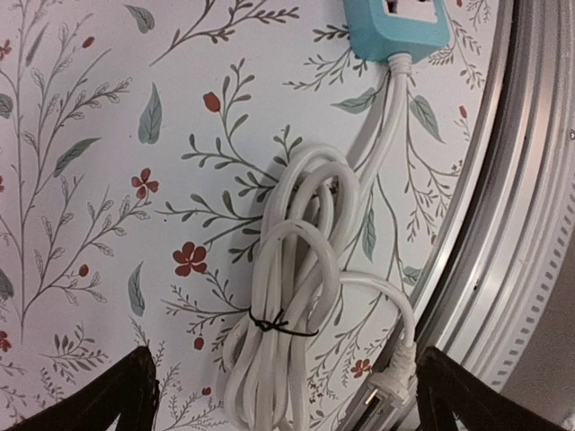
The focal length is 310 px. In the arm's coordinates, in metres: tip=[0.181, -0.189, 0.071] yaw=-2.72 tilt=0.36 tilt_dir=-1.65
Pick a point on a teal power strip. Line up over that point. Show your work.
Teal power strip: at (386, 27)
Where the gripper would land: (268, 311)
Error right in the picture ≈ 0.057 m
Error up in the picture ≈ 0.138 m
Picture right, in the arm's axes = (cos(yaw), sin(yaw)) = (cos(-2.72), sin(-2.72)) = (-0.912, -0.409)
Picture up, in the arm's axes = (-sin(yaw), cos(yaw)) = (0.409, -0.912)
Move = error right * picture right + error up * picture up = 0.057 * (-0.912, -0.409) + 0.138 * (0.409, -0.912) = (0.004, -0.149) m
Target = tip + move = (0.181, -0.189) + (0.004, -0.149) = (0.185, -0.338) m
Distance to move = sqrt(0.004^2 + (-0.149)^2) = 0.149 m
Lined up to begin with (within 0.02 m)? 0.149 >= 0.02, so no
